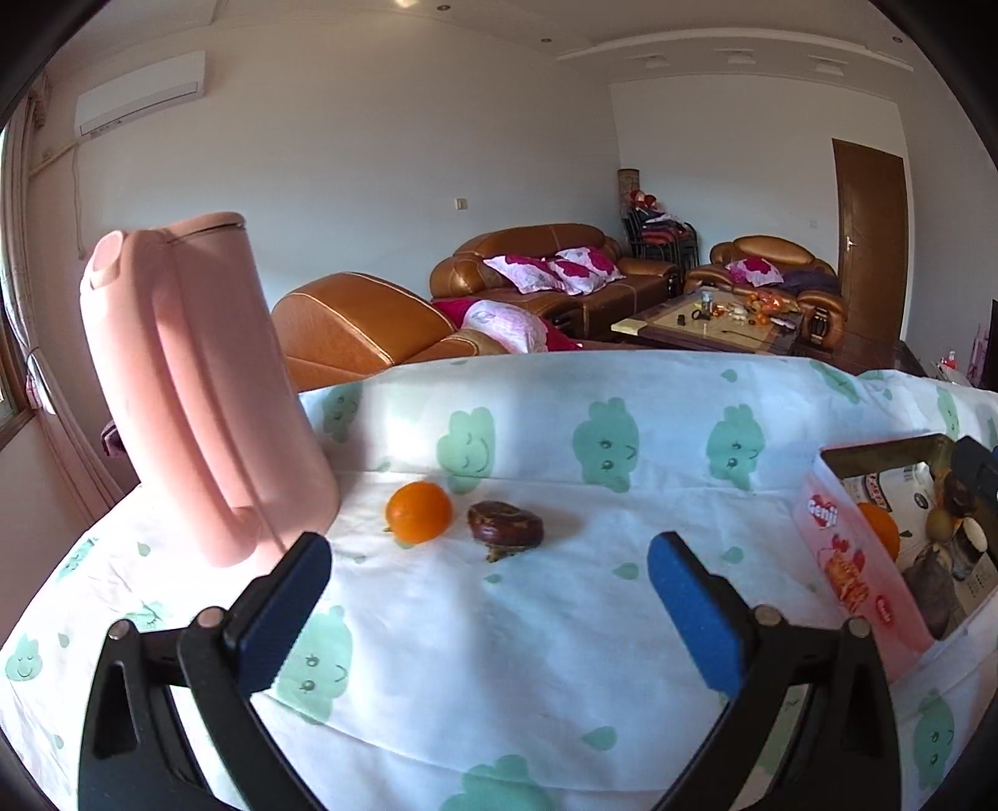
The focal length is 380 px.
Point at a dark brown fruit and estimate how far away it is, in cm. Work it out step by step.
Location: (506, 523)
Edges: (472, 537), (536, 515)
Apparent size = √((536 − 472)² + (537 − 515)²) = 68 px
Physical size ≈ 3.6 cm
Distance = focal length × physical size / apparent size = 380 × 3.6 / 68 = 20.1 cm
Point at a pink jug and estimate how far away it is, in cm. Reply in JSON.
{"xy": [200, 385], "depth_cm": 15.1}
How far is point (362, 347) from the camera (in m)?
1.028
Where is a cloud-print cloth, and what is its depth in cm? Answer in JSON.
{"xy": [562, 623], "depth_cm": 16.3}
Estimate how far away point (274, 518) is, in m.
0.200
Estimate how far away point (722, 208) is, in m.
3.060
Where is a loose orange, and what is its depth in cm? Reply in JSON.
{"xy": [420, 511], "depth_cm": 21.2}
